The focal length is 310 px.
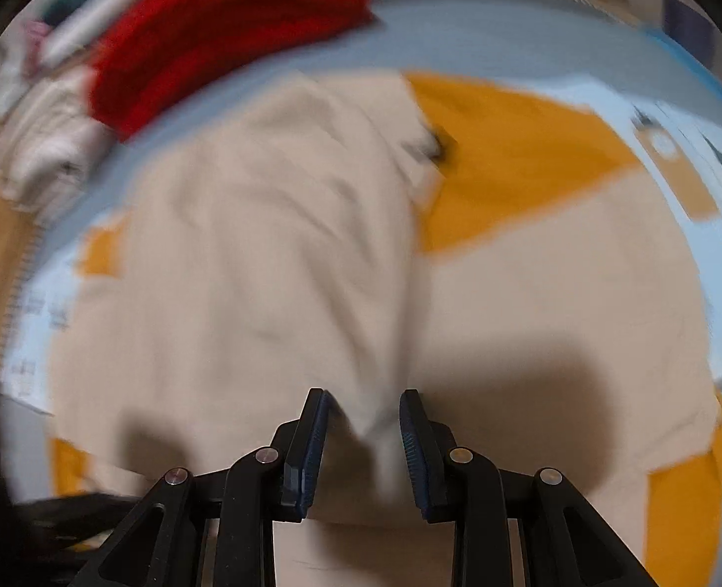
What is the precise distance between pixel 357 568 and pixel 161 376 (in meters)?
0.153

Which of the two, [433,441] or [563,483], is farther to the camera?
[433,441]

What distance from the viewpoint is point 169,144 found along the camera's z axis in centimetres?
35.2

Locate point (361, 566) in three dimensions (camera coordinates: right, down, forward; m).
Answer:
(0.001, 0.120, 0.095)

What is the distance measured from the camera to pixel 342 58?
315 millimetres

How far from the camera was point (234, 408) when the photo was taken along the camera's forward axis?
135mm

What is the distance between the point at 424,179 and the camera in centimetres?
16.2

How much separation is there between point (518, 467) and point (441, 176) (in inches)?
6.11

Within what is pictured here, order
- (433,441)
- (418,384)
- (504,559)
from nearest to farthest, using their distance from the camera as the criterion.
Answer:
(504,559), (433,441), (418,384)

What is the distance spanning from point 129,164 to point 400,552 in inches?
24.58

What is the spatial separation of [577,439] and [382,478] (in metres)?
0.089

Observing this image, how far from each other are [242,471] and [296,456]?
1.6 centimetres

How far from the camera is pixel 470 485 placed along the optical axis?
0.063m

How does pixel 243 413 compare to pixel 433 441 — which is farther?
pixel 243 413

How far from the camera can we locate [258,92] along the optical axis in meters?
0.331

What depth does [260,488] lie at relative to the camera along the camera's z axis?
0.205ft

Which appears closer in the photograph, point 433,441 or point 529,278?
point 433,441

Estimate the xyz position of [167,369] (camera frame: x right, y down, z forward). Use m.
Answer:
(-0.117, 0.043, 0.153)

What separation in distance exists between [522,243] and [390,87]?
155 millimetres

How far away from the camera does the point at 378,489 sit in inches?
4.32

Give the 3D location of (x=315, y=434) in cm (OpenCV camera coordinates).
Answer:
(-1.5, 4.5, 9.0)

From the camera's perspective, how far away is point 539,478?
62mm

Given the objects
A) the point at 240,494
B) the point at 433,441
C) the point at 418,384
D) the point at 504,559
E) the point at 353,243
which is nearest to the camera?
the point at 504,559
